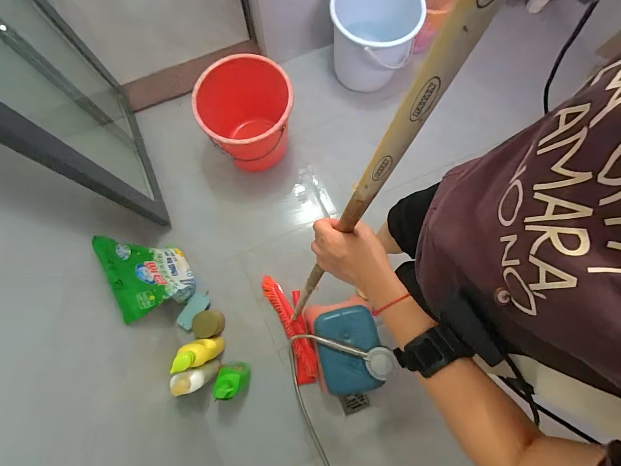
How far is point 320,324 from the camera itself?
0.99 meters

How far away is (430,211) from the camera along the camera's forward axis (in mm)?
510

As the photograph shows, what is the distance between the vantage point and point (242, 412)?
1.09m

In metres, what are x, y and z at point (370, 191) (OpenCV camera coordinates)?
(0.058, -0.040, 0.288)

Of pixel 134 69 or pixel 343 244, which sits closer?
pixel 343 244

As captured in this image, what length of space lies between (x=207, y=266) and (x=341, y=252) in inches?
38.05

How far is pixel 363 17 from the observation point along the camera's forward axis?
4.494 ft

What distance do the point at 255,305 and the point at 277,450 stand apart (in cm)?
49.7

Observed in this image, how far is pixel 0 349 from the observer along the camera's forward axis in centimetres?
79.6

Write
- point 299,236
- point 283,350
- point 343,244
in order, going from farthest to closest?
1. point 299,236
2. point 283,350
3. point 343,244

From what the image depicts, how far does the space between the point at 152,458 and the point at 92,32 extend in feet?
5.52

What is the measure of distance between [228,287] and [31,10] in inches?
41.81

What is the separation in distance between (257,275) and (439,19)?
4.671 feet

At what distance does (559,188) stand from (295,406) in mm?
1194

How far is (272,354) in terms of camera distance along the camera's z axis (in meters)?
1.13

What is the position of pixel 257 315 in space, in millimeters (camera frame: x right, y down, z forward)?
(-205, 324, 1168)

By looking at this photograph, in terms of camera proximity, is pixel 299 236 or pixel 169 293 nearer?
pixel 169 293

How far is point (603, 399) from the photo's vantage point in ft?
0.65

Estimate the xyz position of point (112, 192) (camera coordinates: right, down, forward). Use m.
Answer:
(-0.566, -0.115, 0.858)

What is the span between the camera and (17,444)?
2.415ft

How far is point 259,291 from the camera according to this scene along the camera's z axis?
119.3 cm

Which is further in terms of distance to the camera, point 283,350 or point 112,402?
point 283,350

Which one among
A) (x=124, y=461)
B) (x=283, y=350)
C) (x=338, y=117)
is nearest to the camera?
(x=124, y=461)
